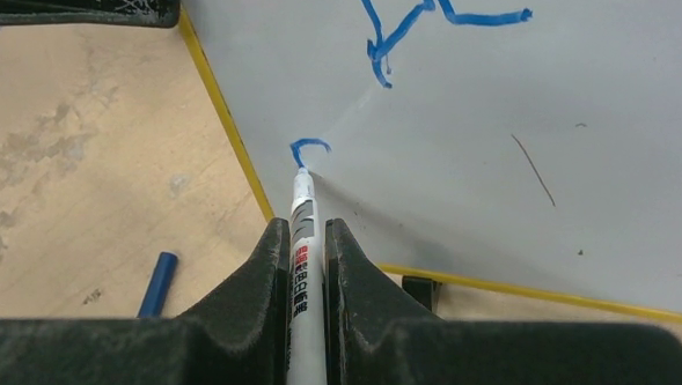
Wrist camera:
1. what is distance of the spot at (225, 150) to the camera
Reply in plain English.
The distance from the camera to the spot at (225, 150) is 33.1 cm.
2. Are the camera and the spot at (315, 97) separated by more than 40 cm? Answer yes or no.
no
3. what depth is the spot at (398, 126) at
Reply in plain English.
The spot at (398, 126) has a depth from the camera of 17.6 cm.
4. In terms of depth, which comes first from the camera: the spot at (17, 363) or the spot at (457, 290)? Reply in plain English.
Looking at the spot at (17, 363) and the spot at (457, 290), what sits nearer the lens is the spot at (17, 363).
